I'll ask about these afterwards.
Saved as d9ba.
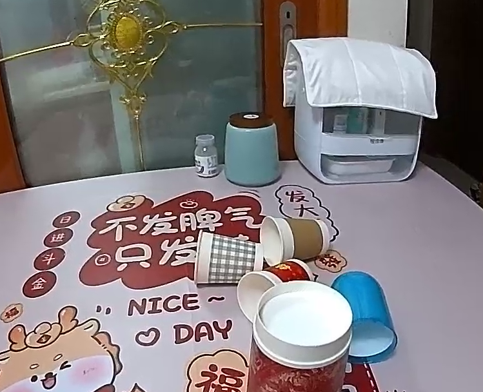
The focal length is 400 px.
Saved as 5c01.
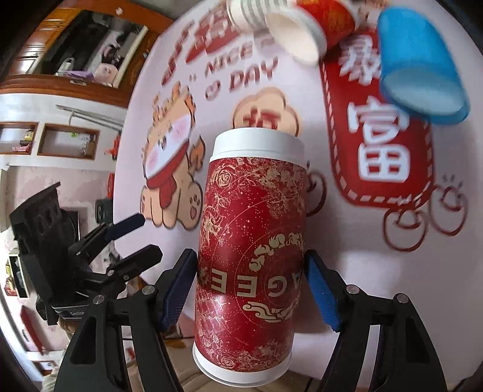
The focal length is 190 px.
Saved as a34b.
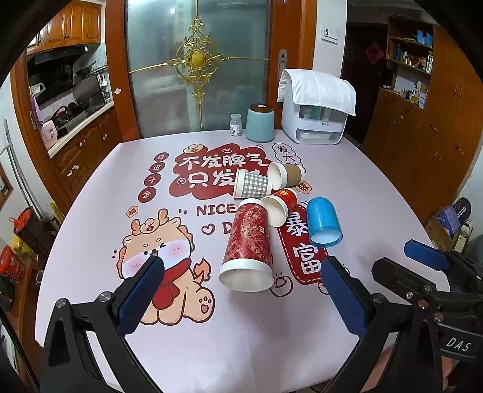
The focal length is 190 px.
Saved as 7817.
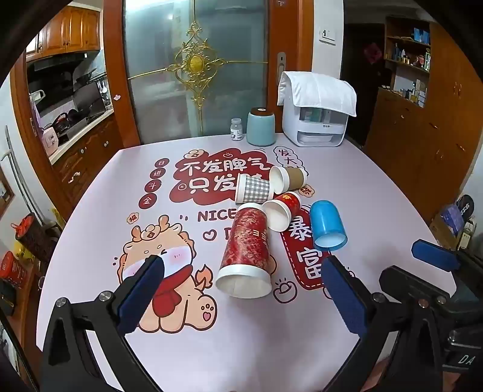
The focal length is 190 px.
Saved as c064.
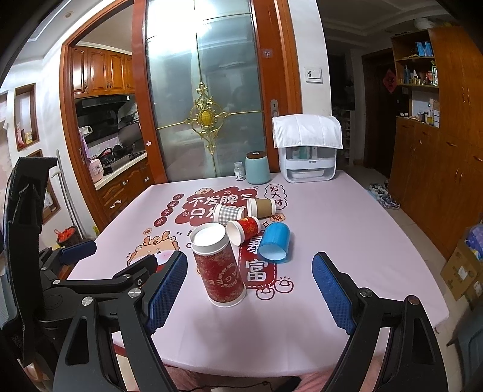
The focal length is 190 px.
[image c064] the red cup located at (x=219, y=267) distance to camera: 30.0 centimetres
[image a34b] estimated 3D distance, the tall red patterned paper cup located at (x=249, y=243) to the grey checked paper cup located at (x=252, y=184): 17.9 centimetres
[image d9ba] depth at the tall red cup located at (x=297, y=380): 22.8 centimetres
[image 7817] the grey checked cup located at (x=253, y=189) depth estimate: 42.5 centimetres
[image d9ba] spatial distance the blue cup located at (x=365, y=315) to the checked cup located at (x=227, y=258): 19.3 centimetres
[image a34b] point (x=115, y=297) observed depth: 6.6 centimetres
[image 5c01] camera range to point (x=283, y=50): 16.2 centimetres
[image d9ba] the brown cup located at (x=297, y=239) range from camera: 55.1 centimetres
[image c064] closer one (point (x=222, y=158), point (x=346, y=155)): Point (x=222, y=158)
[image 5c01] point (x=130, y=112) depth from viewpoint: 47.3 centimetres
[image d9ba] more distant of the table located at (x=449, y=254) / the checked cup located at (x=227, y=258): The table
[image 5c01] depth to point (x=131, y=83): 100.3 centimetres
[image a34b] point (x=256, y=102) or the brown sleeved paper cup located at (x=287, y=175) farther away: Point (x=256, y=102)
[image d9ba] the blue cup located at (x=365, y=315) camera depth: 39.2 centimetres
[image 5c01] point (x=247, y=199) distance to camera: 9.5 centimetres
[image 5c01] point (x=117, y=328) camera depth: 5.7 centimetres
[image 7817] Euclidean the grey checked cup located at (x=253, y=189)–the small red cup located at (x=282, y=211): 9.3 centimetres
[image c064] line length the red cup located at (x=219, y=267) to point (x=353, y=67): 385.1 centimetres
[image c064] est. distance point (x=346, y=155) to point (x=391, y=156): 96.9 centimetres
